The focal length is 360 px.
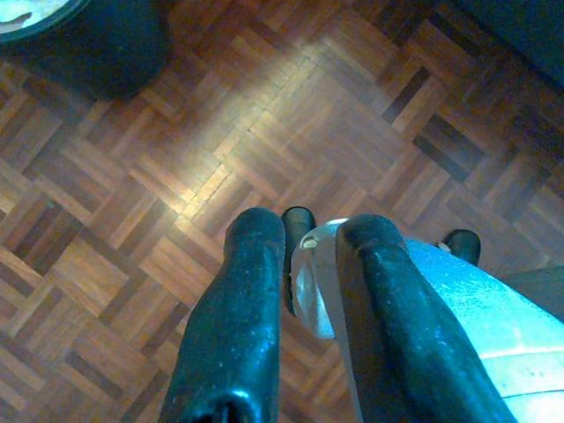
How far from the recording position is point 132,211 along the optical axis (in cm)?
64.1

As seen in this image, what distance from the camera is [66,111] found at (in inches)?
25.11

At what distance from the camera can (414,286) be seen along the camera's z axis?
0.065 metres

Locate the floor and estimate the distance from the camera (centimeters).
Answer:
[133, 221], 64.1 centimeters

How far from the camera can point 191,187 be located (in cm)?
64.1

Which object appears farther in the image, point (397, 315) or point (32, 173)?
point (32, 173)

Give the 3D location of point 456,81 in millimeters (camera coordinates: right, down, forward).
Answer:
(321, -239, 640)

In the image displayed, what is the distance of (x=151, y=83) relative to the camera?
0.635 metres

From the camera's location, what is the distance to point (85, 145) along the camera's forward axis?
2.098ft

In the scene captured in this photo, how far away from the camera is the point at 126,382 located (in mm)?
639

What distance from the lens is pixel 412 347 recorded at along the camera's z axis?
56 mm

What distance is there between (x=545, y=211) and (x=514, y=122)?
0.176 m

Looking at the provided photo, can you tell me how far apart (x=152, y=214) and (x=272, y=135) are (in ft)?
0.858

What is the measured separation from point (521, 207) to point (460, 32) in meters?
0.341

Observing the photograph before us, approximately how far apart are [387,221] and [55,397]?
771mm

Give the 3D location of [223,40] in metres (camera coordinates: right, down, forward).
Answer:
(-0.104, -0.309, 0.635)

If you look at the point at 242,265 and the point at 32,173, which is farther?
the point at 32,173
